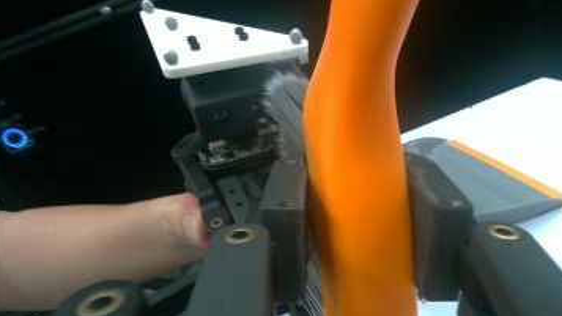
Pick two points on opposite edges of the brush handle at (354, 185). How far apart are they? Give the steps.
Physical span ≈ 2.3 cm
Opposite edges: (312, 185), (405, 185)
Span in the image = 405 − 312 = 93 px
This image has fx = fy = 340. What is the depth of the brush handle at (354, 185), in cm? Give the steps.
Distance = focal length × physical span ÷ span in the image = 340 × 2.3 ÷ 93 = 8.4 cm
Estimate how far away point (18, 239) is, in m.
0.300
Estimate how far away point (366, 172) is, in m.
0.079
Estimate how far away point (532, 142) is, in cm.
38.6
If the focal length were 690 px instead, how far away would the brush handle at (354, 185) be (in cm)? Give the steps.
Distance = focal length × physical span ÷ span in the image = 690 × 2.3 ÷ 93 = 17.1 cm
